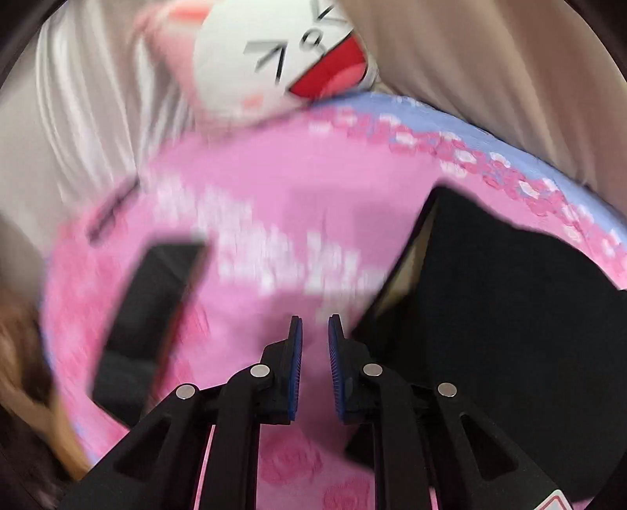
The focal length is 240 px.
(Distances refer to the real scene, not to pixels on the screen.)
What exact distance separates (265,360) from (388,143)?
11.95 inches

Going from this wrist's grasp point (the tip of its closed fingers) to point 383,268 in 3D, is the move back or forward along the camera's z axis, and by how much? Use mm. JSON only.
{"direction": "forward", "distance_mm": 37}

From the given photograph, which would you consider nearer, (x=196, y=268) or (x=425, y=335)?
(x=425, y=335)

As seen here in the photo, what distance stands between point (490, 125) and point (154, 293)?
54.3 centimetres

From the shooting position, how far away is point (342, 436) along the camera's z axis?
10.5 cm

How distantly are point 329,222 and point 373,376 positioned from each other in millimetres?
147

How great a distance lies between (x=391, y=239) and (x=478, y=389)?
0.128 metres

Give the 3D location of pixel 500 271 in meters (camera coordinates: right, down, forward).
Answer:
(0.137, 0.006, 0.135)

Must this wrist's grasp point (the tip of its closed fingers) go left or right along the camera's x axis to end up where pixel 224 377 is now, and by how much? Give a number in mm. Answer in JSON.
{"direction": "left", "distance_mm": 53}

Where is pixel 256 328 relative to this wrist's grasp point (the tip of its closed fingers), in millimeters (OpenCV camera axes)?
(-35, 7, 19)

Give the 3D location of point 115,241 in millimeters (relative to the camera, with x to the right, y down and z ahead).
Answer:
(-245, -27, 227)

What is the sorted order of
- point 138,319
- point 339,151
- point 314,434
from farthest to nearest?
point 339,151 → point 138,319 → point 314,434

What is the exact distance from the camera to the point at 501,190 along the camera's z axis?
0.729ft

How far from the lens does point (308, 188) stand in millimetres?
233

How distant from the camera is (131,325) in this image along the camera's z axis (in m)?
0.148

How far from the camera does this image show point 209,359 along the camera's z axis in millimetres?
138

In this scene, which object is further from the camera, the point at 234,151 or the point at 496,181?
the point at 234,151

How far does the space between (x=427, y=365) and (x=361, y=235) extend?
11.1 cm

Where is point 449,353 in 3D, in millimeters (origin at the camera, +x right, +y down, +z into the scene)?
(78, 51, 113)

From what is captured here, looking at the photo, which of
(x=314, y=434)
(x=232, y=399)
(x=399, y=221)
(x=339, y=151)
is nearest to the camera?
(x=232, y=399)

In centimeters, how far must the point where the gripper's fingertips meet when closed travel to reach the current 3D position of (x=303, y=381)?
3.4

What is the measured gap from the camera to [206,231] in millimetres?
211

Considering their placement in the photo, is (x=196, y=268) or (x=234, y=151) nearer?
(x=196, y=268)

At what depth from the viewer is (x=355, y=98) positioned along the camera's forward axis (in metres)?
0.400

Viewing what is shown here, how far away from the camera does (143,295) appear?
16.5 centimetres

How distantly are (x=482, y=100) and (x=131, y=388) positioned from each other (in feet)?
1.893

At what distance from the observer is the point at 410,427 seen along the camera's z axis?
5.0cm
